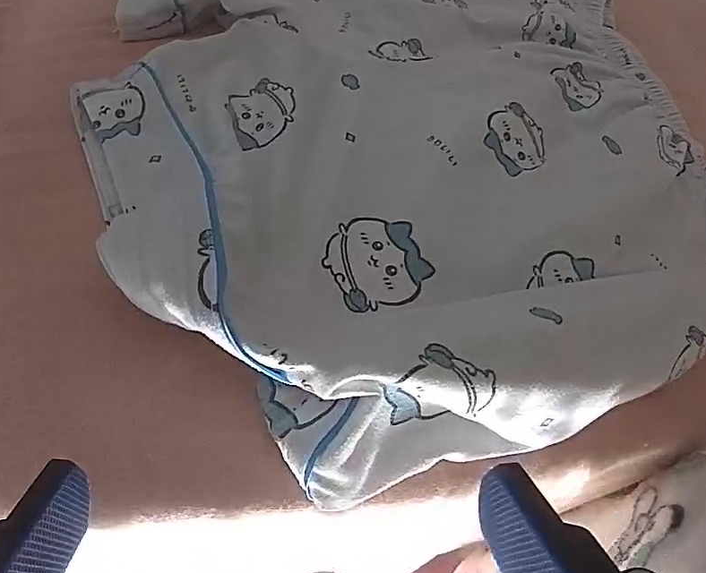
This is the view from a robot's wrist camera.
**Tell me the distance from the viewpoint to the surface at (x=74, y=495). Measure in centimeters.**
approximately 10 centimeters

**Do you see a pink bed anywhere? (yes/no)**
yes

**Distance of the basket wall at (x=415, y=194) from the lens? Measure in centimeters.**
not in frame

